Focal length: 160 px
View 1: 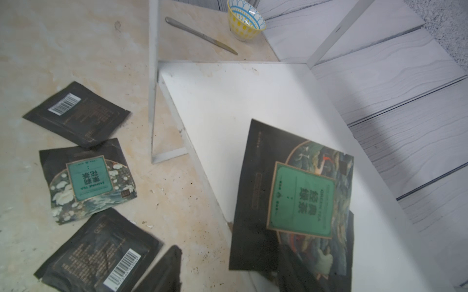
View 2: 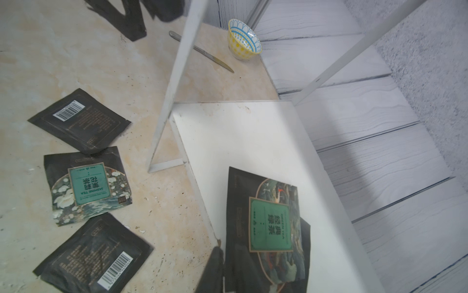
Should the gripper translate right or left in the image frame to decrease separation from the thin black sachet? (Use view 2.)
Left
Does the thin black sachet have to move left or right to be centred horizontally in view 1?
Right
